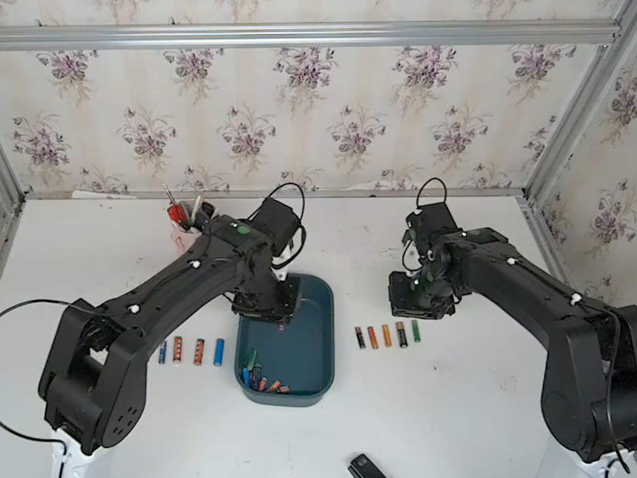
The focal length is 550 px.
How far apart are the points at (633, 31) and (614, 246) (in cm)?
38.5
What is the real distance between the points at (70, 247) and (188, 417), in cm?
43.3
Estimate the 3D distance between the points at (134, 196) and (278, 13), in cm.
51.4
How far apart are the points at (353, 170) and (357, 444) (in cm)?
61.4
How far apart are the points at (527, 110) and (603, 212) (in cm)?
24.9
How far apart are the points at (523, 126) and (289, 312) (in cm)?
71.6
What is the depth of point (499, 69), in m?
1.05
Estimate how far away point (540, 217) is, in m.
1.25
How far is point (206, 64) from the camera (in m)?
1.04
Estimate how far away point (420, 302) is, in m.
0.84
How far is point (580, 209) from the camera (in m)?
1.13
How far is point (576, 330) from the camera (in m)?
0.51
